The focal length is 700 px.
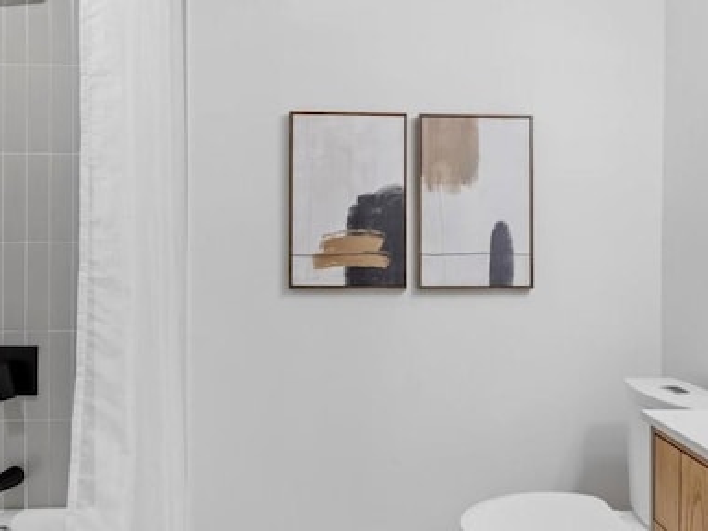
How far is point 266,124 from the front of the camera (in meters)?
2.37

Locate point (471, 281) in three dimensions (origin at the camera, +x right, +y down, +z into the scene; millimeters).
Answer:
(401, 53, 2363)

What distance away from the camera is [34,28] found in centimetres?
234

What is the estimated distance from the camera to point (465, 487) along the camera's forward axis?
2.40 m

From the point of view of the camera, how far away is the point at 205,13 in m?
2.36

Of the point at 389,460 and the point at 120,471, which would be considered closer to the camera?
the point at 120,471

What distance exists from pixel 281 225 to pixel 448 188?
0.58 metres

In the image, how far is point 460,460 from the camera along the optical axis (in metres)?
2.40

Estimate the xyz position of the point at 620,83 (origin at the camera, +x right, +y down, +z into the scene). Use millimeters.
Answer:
(929, -633, 2378)

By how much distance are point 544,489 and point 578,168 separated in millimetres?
1122

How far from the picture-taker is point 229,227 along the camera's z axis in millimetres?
2375

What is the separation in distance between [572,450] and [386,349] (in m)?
0.75

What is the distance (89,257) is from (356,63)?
1106 millimetres

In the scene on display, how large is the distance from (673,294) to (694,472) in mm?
1251

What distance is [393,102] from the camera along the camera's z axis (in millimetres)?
2371

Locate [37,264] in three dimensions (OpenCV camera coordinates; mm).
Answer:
(-1021, -4, 2348)

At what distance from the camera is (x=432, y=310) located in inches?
94.3

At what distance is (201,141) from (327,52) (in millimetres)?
514

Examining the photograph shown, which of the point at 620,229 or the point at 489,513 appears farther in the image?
the point at 620,229

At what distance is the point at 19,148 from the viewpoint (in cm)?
235
